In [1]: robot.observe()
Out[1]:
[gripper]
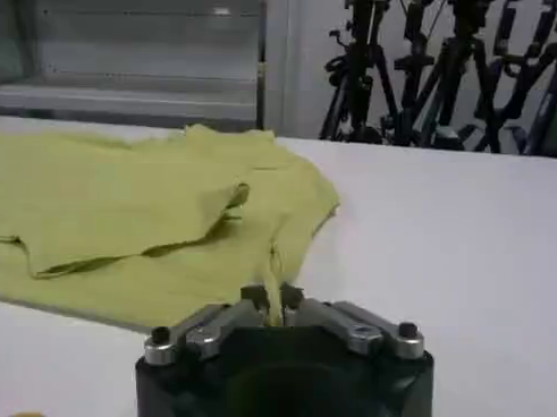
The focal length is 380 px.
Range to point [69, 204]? about 35.8 cm
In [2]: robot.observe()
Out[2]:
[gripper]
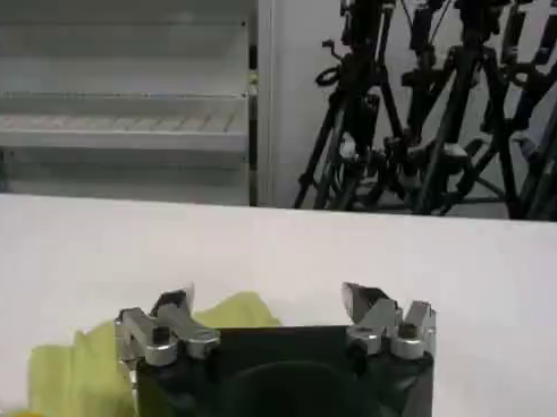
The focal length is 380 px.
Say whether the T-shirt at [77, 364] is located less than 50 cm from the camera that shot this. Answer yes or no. yes
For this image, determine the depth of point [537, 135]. about 114.4 cm
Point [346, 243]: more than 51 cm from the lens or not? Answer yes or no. no
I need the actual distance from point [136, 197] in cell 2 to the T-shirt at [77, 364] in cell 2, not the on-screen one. about 115.2 cm
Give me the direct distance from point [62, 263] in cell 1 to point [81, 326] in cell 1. about 6.5 cm
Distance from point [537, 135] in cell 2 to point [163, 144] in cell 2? about 107.5 cm
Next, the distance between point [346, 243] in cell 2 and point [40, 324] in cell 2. about 24.0 cm
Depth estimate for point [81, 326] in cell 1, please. about 23.3 cm
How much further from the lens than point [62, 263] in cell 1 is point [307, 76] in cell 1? about 115.1 cm
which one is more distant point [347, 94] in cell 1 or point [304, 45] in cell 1 point [304, 45] in cell 1
